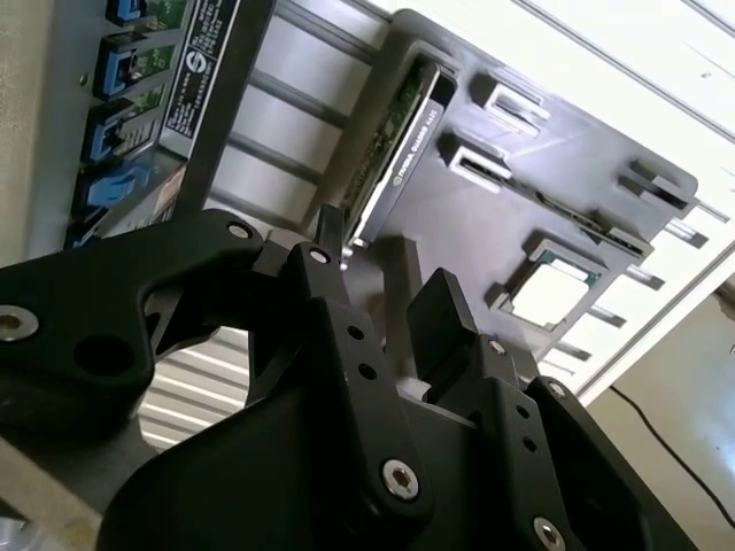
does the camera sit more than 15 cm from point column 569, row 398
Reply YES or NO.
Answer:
NO
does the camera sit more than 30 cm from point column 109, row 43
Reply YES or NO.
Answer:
NO
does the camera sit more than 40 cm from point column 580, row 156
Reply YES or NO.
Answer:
NO
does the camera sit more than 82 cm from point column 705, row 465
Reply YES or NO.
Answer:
YES
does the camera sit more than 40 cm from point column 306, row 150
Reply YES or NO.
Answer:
NO
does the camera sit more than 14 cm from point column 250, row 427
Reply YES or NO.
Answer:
NO
